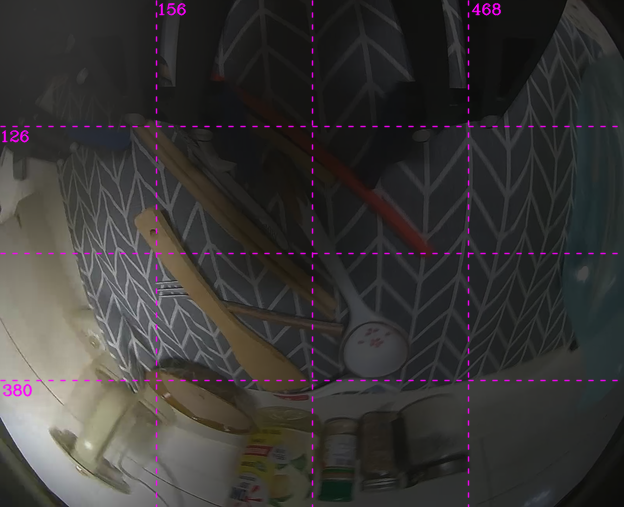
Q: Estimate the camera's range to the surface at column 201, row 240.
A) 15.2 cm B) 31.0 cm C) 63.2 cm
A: A)
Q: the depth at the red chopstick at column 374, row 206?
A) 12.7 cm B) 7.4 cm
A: A)
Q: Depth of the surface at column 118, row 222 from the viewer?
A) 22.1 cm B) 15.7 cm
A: B)
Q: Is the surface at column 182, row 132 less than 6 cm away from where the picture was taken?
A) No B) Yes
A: A)
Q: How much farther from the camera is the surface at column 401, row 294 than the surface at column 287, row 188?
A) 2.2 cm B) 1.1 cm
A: A)
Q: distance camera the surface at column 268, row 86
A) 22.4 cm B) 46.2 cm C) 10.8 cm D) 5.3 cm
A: C)
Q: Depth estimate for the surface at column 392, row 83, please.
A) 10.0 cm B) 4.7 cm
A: A)
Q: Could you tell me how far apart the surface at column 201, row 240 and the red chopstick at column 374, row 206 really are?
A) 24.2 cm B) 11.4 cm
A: B)
